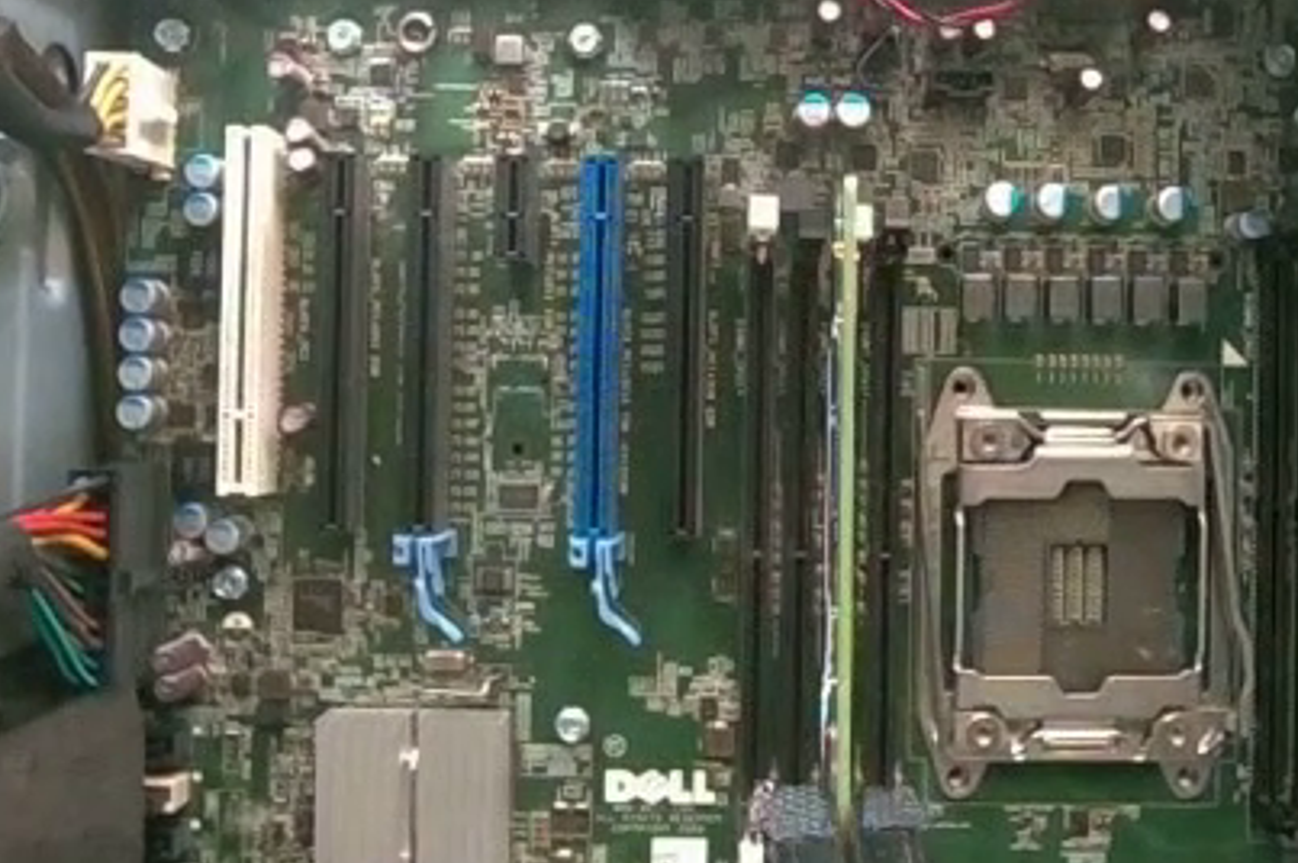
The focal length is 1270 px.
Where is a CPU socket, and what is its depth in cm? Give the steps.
Pixel: (1077, 616)
Endpoints: (1082, 410), (1082, 761)
Apparent size = 761 - 410 = 351 px
Physical size ≈ 8.4 cm
Depth = focal length × physical size / apparent size = 1270 × 8.4 / 351 = 30.4 cm
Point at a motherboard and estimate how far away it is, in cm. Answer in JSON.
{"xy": [710, 413], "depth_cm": 30.6}
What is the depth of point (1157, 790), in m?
0.31
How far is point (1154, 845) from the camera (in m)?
0.31
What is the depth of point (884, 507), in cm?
30.5
